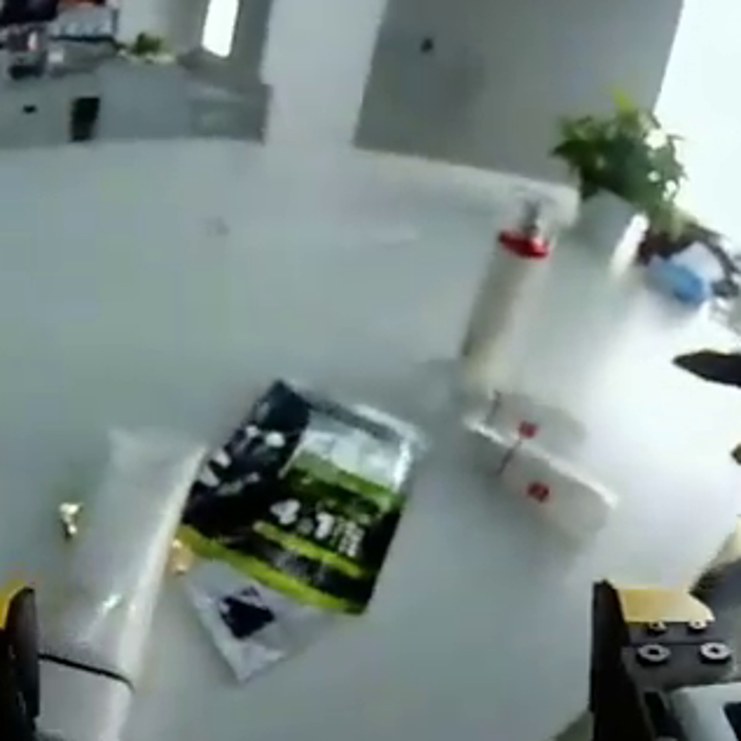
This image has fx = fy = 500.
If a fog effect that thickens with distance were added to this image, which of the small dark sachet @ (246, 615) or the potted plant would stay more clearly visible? the small dark sachet
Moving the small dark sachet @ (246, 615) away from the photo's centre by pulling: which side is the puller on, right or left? left
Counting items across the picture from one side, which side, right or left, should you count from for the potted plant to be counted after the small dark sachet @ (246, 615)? left
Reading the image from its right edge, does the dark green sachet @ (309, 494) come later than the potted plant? yes
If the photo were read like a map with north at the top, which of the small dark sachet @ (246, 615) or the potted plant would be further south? the small dark sachet
